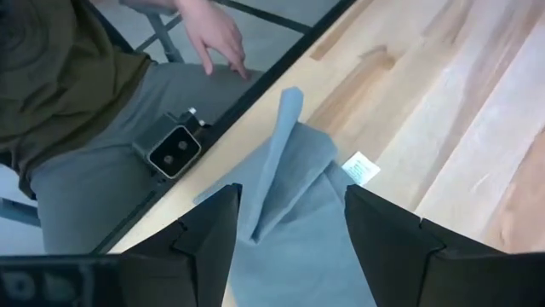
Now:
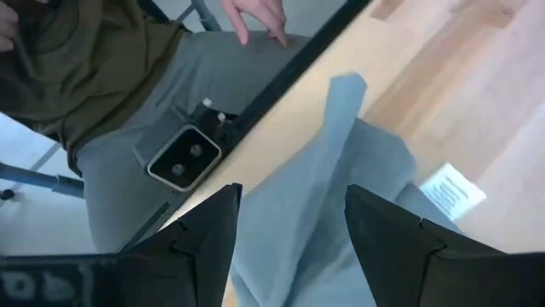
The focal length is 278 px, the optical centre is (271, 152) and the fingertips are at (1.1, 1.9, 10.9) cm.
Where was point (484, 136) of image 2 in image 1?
[380, 133]
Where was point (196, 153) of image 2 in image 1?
[182, 147]
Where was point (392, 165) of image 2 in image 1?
[322, 150]
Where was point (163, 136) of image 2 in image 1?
[160, 132]
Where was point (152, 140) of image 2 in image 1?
[150, 134]
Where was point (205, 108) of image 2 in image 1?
[191, 114]
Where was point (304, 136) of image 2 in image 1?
[262, 138]
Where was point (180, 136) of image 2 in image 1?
[173, 132]
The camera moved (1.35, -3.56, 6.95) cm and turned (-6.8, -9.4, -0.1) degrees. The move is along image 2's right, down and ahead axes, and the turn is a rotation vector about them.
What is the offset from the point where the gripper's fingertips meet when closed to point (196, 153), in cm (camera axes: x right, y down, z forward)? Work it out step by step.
In image 1: (182, 147)
Lens distortion: small
Without the rotation = (182, 147) rotated by (6.8, 9.4, 0.1) degrees = (230, 114)
Shift in y = 114 - 153 = -39 px
Pixels from centre = 114 - 152 = -38 px
Depth = (focal length * move down - pixels from centre * move ahead) / shift = (278 * (-3.56) - (-38) * 6.95) / (-39) = (-989.68 - (-264.1)) / (-39) = -725.58 / (-39) = 18.6 cm
Right of the camera = (x - centre x) * depth / focal length = (196 - 271) * 18.6 / 278 = -5.0 cm
Down from the camera = (y - centre y) * depth / focal length = (153 - 152) * 18.6 / 278 = 0.1 cm
From the fingertips = (right, down, depth) - fingertips = (-5.0, 0.1, 18.6) - (1.1, 1.9, 10.9) = (-6.1, -1.8, 7.7) cm
Between the fingers? no
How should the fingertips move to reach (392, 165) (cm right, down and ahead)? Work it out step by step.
In image 1: (322, 150)
Lens distortion: small
Without the rotation = (322, 150) rotated by (6.8, 9.4, 0.1) degrees = (372, 116)
Shift in y = 116 - 165 = -49 px
Pixels from centre = 116 - 152 = -36 px
Depth = (focal length * move down - pixels from centre * move ahead) / shift = (278 * (-3.56) - (-36) * 6.95) / (-49) = (-989.68 - (-250.2)) / (-49) = -739.48 / (-49) = 15.1 cm
Right of the camera = (x - centre x) * depth / focal length = (392 - 271) * 15.1 / 278 = 6.6 cm
Down from the camera = (y - centre y) * depth / focal length = (165 - 152) * 15.1 / 278 = 0.7 cm
From the fingertips = (right, down, depth) - fingertips = (6.6, 0.7, 15.1) - (1.1, 1.9, 10.9) = (5.5, -1.2, 4.2) cm
Between the fingers? no
